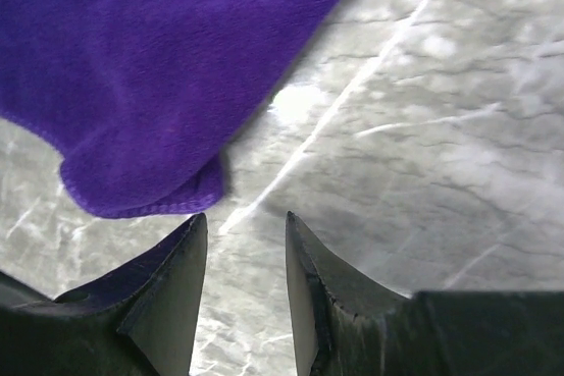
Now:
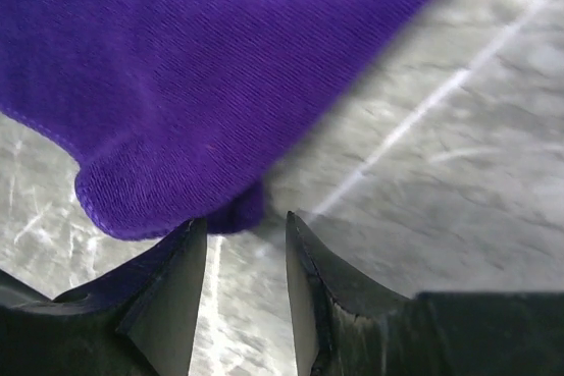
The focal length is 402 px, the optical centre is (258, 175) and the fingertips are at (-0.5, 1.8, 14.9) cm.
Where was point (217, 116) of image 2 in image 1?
[176, 104]
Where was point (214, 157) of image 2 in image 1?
[176, 139]
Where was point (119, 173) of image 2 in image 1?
[98, 159]
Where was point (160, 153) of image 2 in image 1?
[132, 139]
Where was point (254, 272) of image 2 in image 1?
[220, 250]
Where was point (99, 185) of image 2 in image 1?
[80, 170]
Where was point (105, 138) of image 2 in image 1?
[85, 131]
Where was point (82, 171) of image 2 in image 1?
[65, 160]
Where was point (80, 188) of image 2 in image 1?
[64, 176]
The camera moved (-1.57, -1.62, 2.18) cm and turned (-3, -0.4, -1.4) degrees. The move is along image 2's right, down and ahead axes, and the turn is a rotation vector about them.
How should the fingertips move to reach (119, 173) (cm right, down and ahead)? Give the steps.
Same point in image 1: (98, 159)
Lens distortion: small
With the camera's turn undone = (98, 159) rotated by (3, 0.4, 1.4) degrees = (101, 134)
Shift in y = 134 - 173 = -39 px
Pixels from centre = 134 - 175 = -41 px
Depth = (focal length * move down - pixels from centre * move ahead) / shift = (402 * (-1.62) - (-41) * 2.18) / (-39) = (-651.24 - (-89.38)) / (-39) = -561.86 / (-39) = 14.4 cm
Right of the camera = (x - centre x) * depth / focal length = (119 - 258) * 14.4 / 402 = -5.0 cm
Down from the camera = (y - centre y) * depth / focal length = (173 - 175) * 14.4 / 402 = -0.1 cm
Offset = (right, down, depth) - fingertips = (-5.0, -0.1, 14.4) - (-0.5, 1.8, 14.9) = (-4.5, -1.9, -0.5) cm
Between the fingers? maybe
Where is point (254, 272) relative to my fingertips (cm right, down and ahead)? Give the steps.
Same point in image 1: (220, 250)
Lens distortion: small
With the camera's turn undone = (220, 250) rotated by (3, 0.4, 1.4) degrees = (222, 227)
Shift in y = 227 - 272 = -45 px
Pixels from centre = 227 - 175 = 52 px
Depth = (focal length * move down - pixels from centre * move ahead) / shift = (402 * (-1.62) - 52 * 2.18) / (-45) = (-651.24 - 113.36) / (-45) = -764.6 / (-45) = 17.0 cm
Right of the camera = (x - centre x) * depth / focal length = (254 - 258) * 17.0 / 402 = -0.2 cm
Down from the camera = (y - centre y) * depth / focal length = (272 - 175) * 17.0 / 402 = 4.1 cm
Offset = (right, down, depth) - fingertips = (-0.2, 4.1, 17.0) - (-0.5, 1.8, 14.9) = (0.3, 2.3, 2.1) cm
Between the fingers? no
